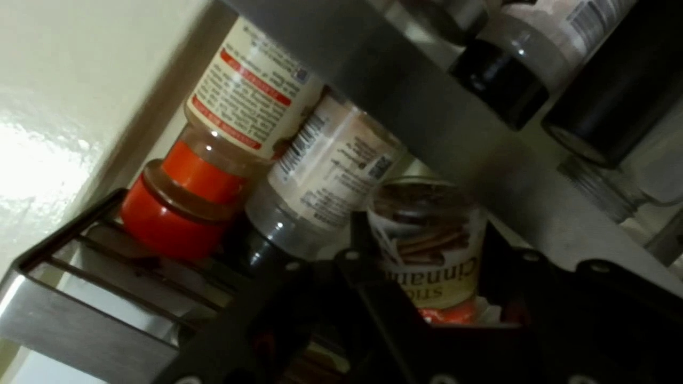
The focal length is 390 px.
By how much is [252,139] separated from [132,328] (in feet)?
0.25

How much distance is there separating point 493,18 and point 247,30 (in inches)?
3.94

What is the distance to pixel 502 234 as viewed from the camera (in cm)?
15.2

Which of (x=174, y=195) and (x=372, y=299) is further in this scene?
(x=174, y=195)

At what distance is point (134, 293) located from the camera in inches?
6.19

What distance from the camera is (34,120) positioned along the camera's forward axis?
0.553 ft

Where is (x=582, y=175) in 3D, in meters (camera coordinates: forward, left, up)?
(0.195, -0.119, 0.009)

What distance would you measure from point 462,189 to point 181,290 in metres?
0.12

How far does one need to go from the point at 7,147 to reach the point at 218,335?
15.3 cm

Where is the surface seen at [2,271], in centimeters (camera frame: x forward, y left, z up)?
(18.9, 16.5, -3.8)

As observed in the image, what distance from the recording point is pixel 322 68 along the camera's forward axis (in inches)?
4.36

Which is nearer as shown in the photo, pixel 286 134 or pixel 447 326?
pixel 447 326

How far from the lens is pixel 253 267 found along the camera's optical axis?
17.2 cm

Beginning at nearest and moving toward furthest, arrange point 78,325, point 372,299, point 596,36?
point 372,299, point 78,325, point 596,36

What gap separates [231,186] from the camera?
0.17 m

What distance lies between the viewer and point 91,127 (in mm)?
171

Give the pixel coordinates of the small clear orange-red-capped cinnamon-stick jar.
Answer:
(431, 248)

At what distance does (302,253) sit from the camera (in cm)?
17.1
